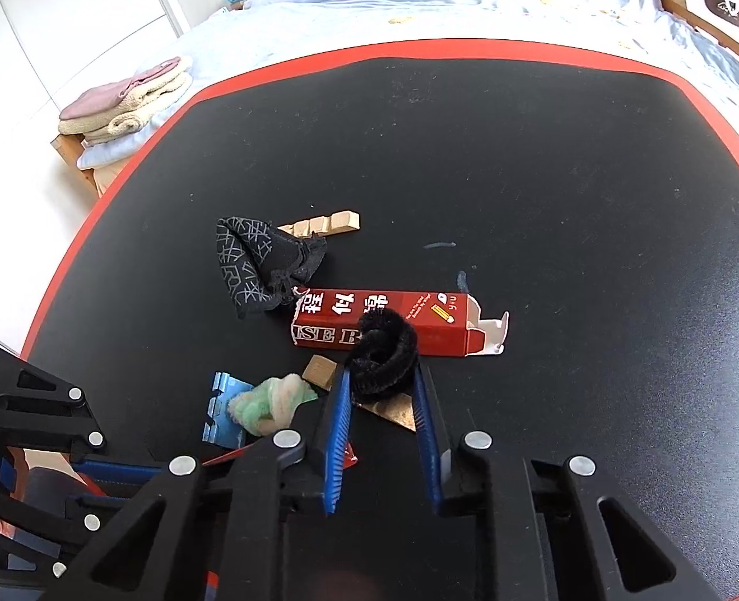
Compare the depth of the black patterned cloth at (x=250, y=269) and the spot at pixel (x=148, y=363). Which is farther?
The spot at pixel (x=148, y=363).
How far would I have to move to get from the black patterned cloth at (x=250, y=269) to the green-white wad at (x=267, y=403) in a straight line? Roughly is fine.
2 inches.
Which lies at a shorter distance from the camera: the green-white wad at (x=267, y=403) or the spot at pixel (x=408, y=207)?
The green-white wad at (x=267, y=403).
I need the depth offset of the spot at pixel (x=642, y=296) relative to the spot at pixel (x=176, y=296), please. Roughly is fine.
-3 inches.
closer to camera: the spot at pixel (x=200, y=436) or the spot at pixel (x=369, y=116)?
The spot at pixel (x=200, y=436).
